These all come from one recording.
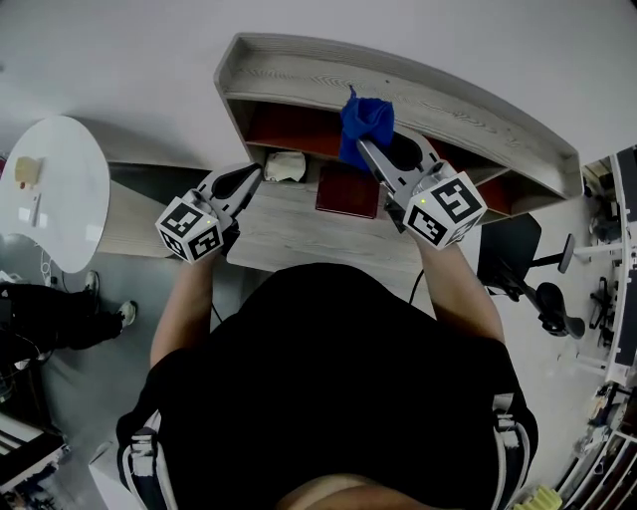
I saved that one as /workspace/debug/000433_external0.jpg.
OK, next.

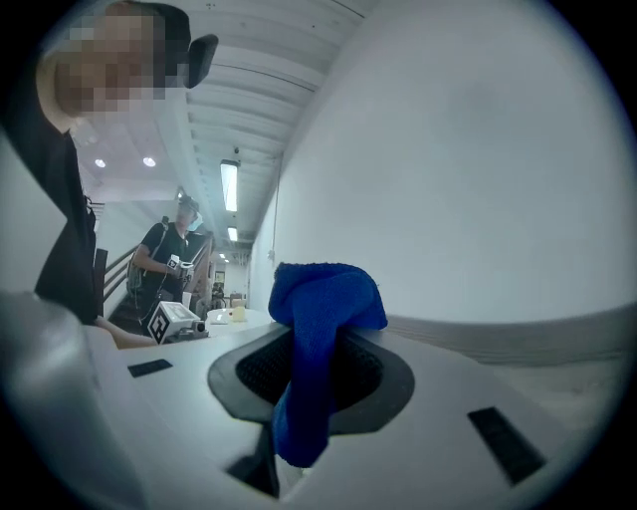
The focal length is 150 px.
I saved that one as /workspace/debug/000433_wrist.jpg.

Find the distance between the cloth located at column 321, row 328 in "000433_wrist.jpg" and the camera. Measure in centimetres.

8.6

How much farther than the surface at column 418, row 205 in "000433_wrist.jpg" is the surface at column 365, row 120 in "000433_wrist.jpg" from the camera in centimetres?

13.8

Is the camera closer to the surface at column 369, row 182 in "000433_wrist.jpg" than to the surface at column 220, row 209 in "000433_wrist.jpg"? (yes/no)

yes

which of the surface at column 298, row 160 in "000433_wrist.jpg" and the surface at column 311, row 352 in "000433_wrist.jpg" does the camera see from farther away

surface at column 298, row 160 in "000433_wrist.jpg"

